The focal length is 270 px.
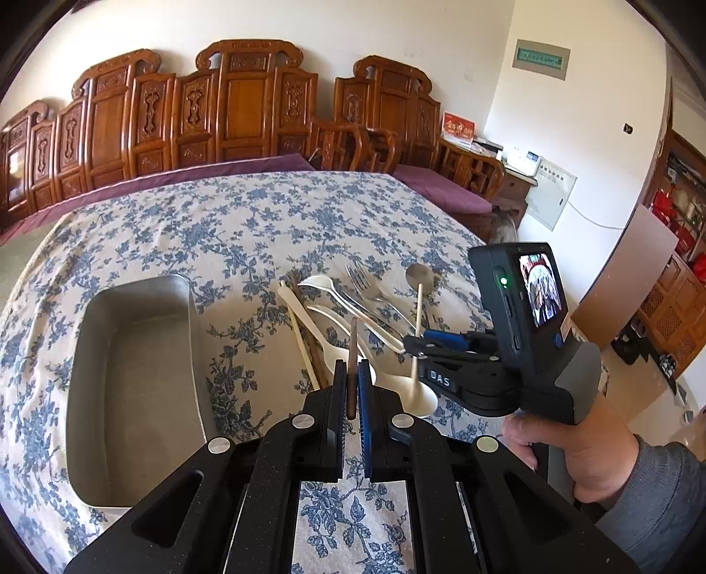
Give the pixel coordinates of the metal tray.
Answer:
[88, 353]

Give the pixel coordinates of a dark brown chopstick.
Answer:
(353, 353)

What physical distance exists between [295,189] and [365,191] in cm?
17.0

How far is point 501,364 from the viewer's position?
149mm

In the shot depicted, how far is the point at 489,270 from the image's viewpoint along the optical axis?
143 millimetres

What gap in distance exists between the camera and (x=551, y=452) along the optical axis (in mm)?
127

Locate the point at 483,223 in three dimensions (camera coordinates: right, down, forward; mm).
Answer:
(642, -376, 1179)

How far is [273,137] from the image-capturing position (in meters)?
1.084

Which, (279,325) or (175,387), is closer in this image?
(175,387)

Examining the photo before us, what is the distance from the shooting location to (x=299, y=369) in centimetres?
24.2

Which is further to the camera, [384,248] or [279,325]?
[384,248]

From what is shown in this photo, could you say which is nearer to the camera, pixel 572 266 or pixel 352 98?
pixel 352 98

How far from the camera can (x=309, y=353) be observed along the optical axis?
0.258 metres

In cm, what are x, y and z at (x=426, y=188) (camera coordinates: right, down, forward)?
(31.0, -46.9, 103.8)

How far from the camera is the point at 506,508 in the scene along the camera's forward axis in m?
0.039

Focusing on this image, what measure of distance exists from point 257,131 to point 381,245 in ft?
3.436

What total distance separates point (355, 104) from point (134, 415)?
1.521m

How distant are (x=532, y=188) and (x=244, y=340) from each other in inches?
76.57

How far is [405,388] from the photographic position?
0.225 m
